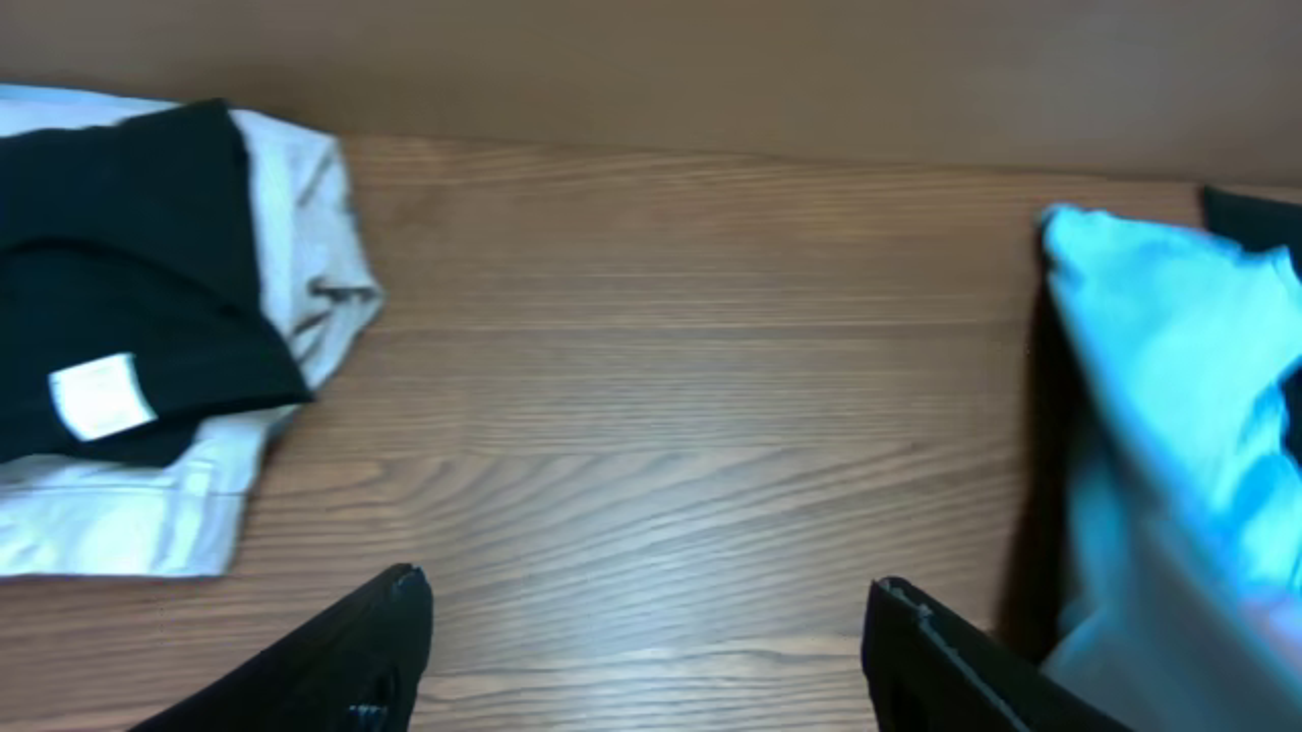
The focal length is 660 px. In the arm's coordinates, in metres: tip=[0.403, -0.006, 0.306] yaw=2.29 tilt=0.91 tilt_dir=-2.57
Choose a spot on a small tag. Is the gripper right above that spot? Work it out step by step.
Small tag: pixel (102, 405)
Going straight down, the gripper lands at: (545, 655)
Offset right in the image: about -0.199 m
Offset up in the image: about 0.090 m
Image right, in the arm's axes = (cos(yaw), sin(yaw)) = (cos(2.29), sin(2.29)) = (-0.659, 0.752)
Image up, in the arm's axes = (-sin(yaw), cos(yaw)) = (-0.752, -0.659)
Move = offset right * image right + offset up * image up = -0.199 * (-0.659, 0.752) + 0.090 * (-0.752, -0.659) = (0.063, -0.209) m
Target = tip + move = (0.403, -0.006) + (0.063, -0.209) = (0.466, -0.215) m
Length of the move = sqrt(0.063^2 + (-0.209)^2) = 0.218 m
Lined up (within 0.02 m)? 0.218 >= 0.02, so no
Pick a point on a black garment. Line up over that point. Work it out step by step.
Black garment: pixel (129, 247)
Going straight down, the gripper lands at: (545, 655)
Offset right in the image: about -0.209 m
Offset up in the image: about 0.164 m
Image right, in the arm's axes = (cos(yaw), sin(yaw)) = (cos(2.29), sin(2.29)) = (-0.659, 0.752)
Image up, in the arm's axes = (-sin(yaw), cos(yaw)) = (-0.752, -0.659)
Move = offset right * image right + offset up * image up = -0.209 * (-0.659, 0.752) + 0.164 * (-0.752, -0.659) = (0.014, -0.265) m
Target = tip + move = (0.403, -0.006) + (0.014, -0.265) = (0.417, -0.271) m
Length of the move = sqrt(0.014^2 + (-0.265)^2) = 0.265 m
Already lined up (within 0.02 m)? 0.265 >= 0.02, so no
